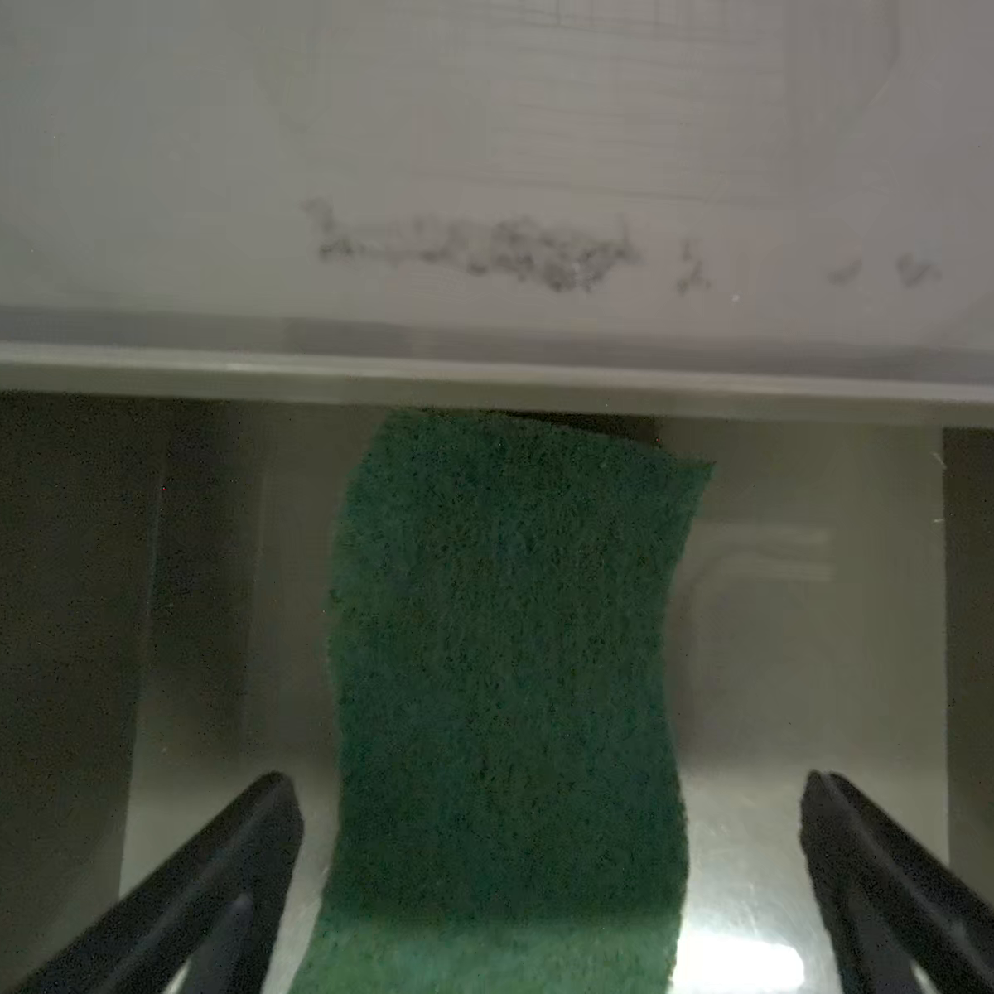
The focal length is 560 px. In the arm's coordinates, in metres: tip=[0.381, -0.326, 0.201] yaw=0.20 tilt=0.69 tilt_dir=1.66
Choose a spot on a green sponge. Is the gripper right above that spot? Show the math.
Green sponge: at (506, 644)
Spot straight below the gripper: (553, 787)
Offset right in the picture: about -0.008 m
Offset up in the picture: about 0.024 m
Picture right, in the arm's axes = (cos(yaw), sin(yaw)) = (cos(0.20), sin(0.20)) = (0.980, 0.199)
Picture up, in the arm's axes = (-sin(yaw), cos(yaw)) = (-0.199, 0.980)
Move = offset right * picture right + offset up * picture up = -0.008 * (0.980, 0.199) + 0.024 * (-0.199, 0.980) = (-0.013, 0.022) m
New position = tip + move = (0.381, -0.326) + (-0.013, 0.022) = (0.368, -0.304) m
Distance to move = sqrt((-0.013)^2 + 0.022^2) = 0.026 m
Lined up (within 0.02 m)? 0.026 >= 0.02, so no
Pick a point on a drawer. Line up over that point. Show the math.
Drawer: at (9, 644)
Spot straight below the gripper: (553, 787)
Offset right in the picture: about -0.091 m
Offset up in the picture: about 0.025 m
Picture right, in the arm's axes = (cos(yaw), sin(yaw)) = (cos(0.20), sin(0.20)) = (0.980, 0.199)
Picture up, in the arm's axes = (-sin(yaw), cos(yaw)) = (-0.199, 0.980)
Move = offset right * picture right + offset up * picture up = -0.091 * (0.980, 0.199) + 0.025 * (-0.199, 0.980) = (-0.094, 0.006) m
New position = tip + move = (0.381, -0.326) + (-0.094, 0.006) = (0.287, -0.320) m
Distance to move = sqrt((-0.094)^2 + 0.006^2) = 0.094 m
Already lined up (within 0.02 m)? 0.094 >= 0.02, so no
